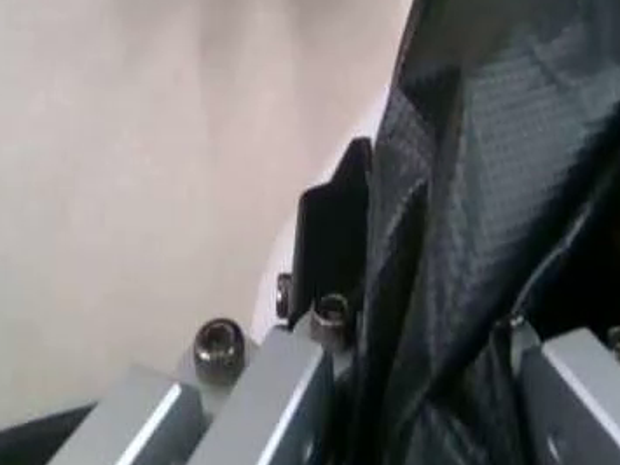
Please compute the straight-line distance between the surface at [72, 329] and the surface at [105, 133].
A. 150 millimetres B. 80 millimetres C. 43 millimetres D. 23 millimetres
A
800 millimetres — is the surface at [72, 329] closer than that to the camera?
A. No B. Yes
B
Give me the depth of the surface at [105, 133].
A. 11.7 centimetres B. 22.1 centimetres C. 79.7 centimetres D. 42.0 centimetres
D
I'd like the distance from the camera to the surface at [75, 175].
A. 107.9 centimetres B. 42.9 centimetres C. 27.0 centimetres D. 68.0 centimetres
B
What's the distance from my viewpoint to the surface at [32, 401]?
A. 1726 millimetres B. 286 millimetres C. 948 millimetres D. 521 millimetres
D
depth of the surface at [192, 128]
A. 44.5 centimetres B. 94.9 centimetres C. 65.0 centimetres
A
